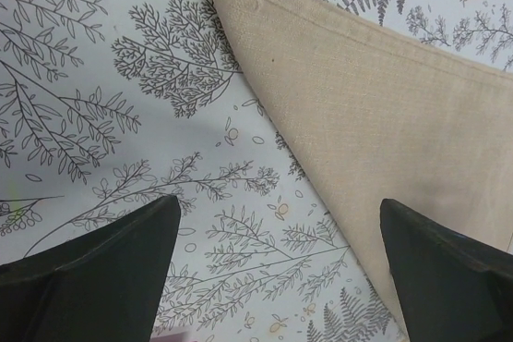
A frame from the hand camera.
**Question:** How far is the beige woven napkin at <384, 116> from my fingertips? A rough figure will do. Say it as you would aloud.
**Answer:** Fourteen centimetres.

